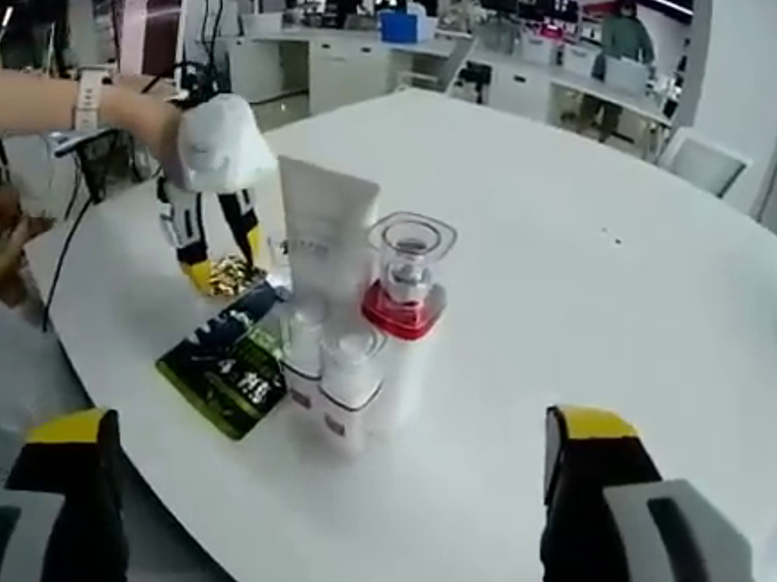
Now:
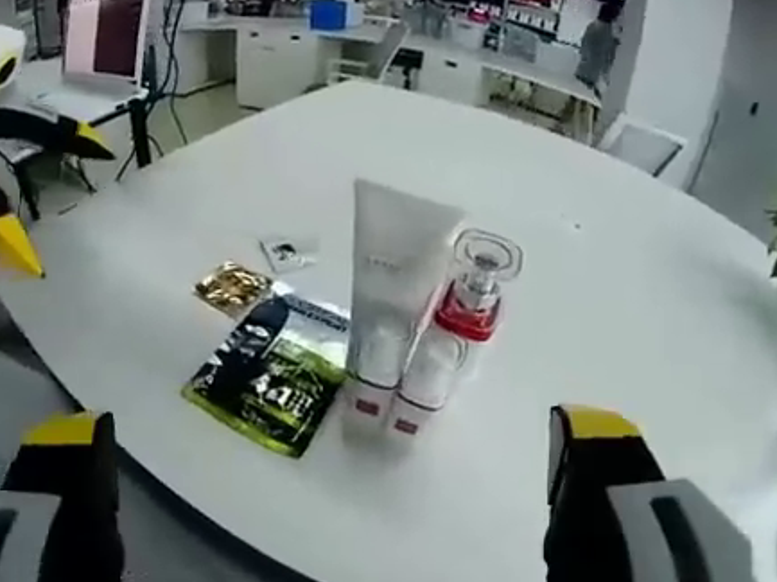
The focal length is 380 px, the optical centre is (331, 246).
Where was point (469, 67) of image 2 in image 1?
[538, 83]
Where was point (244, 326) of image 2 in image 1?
[229, 310]
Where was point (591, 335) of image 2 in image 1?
[609, 362]
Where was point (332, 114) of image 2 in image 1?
[379, 121]
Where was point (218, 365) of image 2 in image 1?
[195, 344]
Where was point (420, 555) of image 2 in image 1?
[331, 571]
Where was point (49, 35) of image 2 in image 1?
hidden
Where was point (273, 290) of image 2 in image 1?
[267, 280]
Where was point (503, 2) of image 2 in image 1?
[577, 19]
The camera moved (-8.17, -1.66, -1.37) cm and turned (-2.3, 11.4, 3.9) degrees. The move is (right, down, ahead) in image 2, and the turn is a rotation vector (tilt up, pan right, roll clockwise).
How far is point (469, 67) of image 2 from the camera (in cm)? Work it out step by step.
Match in image 1: (538, 83)
Lens distortion: too large to triangulate
Depth by eye: about 207.0 cm
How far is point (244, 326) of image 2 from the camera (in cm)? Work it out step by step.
Match in image 1: (229, 310)
Lens distortion: small
Corrected for the turn = (229, 310) rotated by (2.3, -11.4, -3.9) degrees = (148, 309)
Shift in x = 148 - 244 = -96 px
Pixels from centre = 148 - 331 = -183 px
Depth = (focal length * move right - pixels from centre * move ahead) / shift = (380 * (-8.17) - (-183) * (-1.37)) / (-96) = (-3104.6 - 250.71) / (-96) = -3355.31 / (-96) = 35.0 cm
